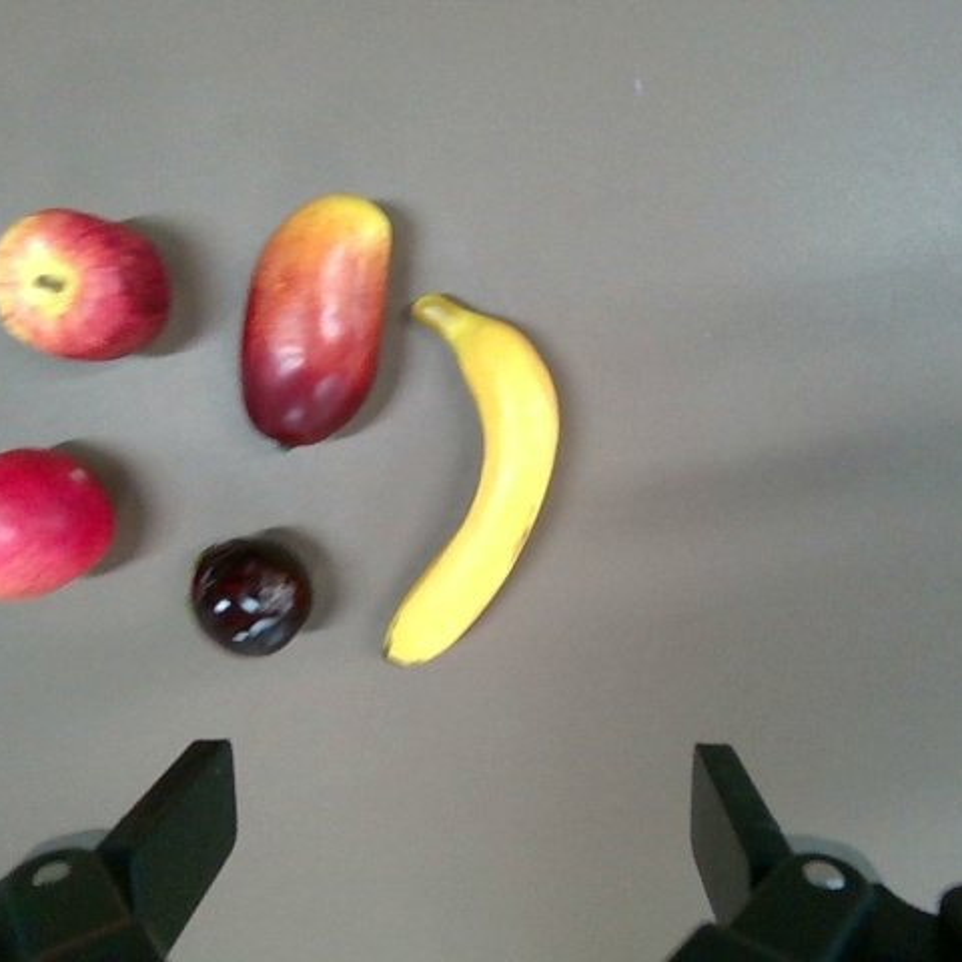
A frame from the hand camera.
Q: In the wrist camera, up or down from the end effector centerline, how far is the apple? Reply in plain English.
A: From the hand camera's perspective, the apple is offset from the gripper centerline by 13.8 centimeters up.
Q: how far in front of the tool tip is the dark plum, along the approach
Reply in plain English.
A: To be level with the dark plum, the gripper must still advance 21.5 centimeters.
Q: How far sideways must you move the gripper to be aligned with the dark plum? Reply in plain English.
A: The lateral move that lines the hand up with the dark plum is 11.6 centimeters to the left.
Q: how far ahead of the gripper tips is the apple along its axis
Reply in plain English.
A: The gripper's remaining advance to be level with the apple is 19.2 centimeters.
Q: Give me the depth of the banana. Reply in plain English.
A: The z-distance from the camera to the banana is 38.0 centimeters.
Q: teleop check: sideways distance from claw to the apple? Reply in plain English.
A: Seen from the wrist camera, the apple is offset from the fingertips by 18.4 centimeters to the left.
